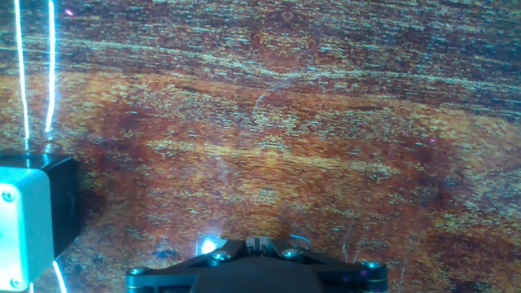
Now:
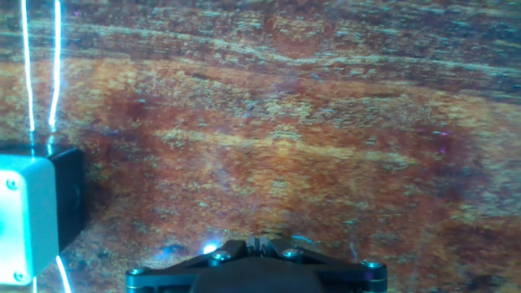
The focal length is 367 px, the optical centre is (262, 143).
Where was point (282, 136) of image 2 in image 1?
[269, 147]
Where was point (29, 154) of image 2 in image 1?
[25, 165]
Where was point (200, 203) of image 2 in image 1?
[191, 211]
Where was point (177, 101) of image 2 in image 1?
[168, 113]
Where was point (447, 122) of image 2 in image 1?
[428, 134]
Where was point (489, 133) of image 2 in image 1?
[469, 145]
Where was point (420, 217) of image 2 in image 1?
[403, 225]
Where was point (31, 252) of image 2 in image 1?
[27, 260]
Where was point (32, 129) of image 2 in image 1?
[27, 138]
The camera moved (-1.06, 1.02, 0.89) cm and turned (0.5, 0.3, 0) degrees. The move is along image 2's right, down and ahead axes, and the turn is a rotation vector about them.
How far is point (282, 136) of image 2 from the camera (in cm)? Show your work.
In image 1: (269, 147)
Lens distortion: small
With the camera's turn undone = (269, 147) rotated by (-0.5, -0.3, 0) degrees = (267, 150)
Parallax in x = 267 - 282 = -15 px
Pixels from centre = 267 - 262 = 5 px
Depth = (focal length * move right - pixels from centre * move ahead) / parallax = (367 * (-1.06) - 5 * 0.89) / (-15) = (-389.02 - 4.45) / (-15) = -393.47 / (-15) = 26.2 cm
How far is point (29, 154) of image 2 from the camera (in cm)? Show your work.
In image 1: (25, 165)
Lens distortion: small
With the camera's turn undone = (25, 165) rotated by (-0.5, -0.3, 0) degrees = (22, 168)
Parallax in y = 168 - 154 = 14 px
Pixels from centre = 168 - 143 = 25 px
Depth = (focal length * move down - pixels from centre * move ahead) / parallax = (367 * 1.02 - 25 * 0.89) / 14 = (374.34 - 22.25) / 14 = 352.09 / 14 = 25.1 cm
